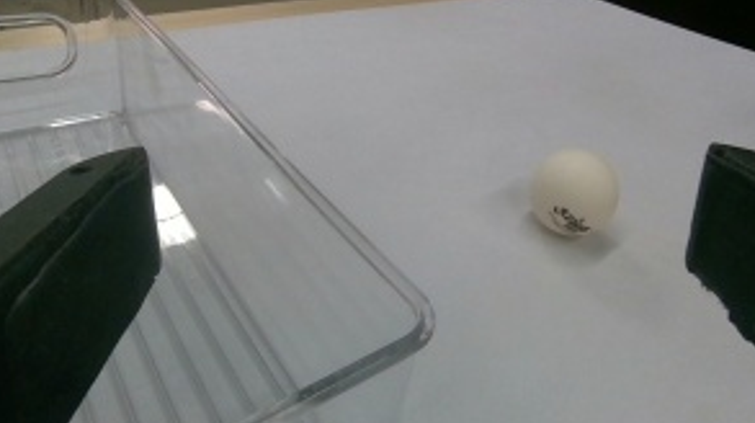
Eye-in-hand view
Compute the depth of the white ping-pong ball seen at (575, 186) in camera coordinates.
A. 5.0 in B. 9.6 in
B.
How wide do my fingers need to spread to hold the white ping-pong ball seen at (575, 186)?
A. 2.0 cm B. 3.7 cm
B.
